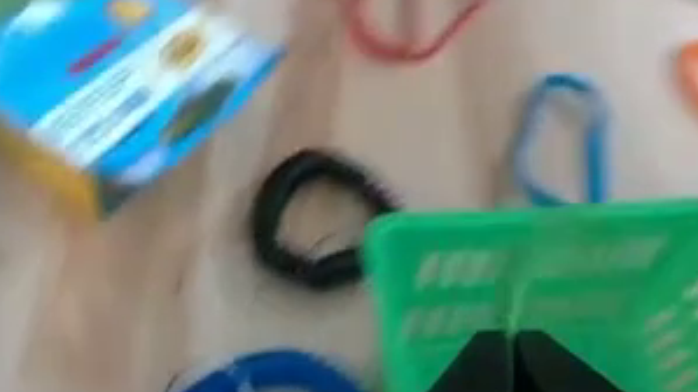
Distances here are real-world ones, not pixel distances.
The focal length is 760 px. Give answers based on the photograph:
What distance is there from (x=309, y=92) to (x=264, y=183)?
5.1 centimetres

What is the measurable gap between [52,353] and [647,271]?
0.568 feet

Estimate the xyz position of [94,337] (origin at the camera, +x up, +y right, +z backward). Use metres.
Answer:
(-0.040, -0.070, -0.222)

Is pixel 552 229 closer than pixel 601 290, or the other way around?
pixel 552 229

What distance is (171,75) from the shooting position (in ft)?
0.813

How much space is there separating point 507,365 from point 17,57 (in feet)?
0.655

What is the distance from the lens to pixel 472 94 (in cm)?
30.3

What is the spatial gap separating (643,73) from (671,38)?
0.112 ft

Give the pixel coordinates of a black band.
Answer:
[313, 208]

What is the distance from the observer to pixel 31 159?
238 mm

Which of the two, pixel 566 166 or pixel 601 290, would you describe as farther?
pixel 566 166

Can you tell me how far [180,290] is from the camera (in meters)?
0.235

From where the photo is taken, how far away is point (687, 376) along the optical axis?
0.730ft

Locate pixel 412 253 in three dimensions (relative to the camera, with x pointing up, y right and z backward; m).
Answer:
(-0.015, 0.017, -0.197)

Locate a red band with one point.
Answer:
(393,52)

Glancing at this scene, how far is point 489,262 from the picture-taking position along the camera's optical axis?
20.8cm

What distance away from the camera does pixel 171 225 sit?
0.812 ft

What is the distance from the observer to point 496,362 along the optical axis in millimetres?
91

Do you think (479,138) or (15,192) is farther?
(479,138)
